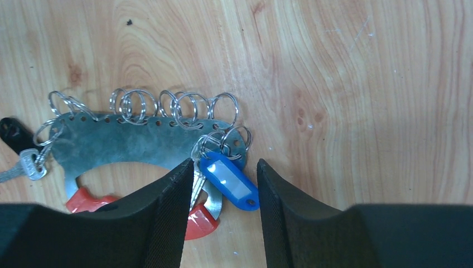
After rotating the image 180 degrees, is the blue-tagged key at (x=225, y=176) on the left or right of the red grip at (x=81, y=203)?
Left
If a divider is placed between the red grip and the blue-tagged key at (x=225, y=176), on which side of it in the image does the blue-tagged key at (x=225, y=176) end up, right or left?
Right
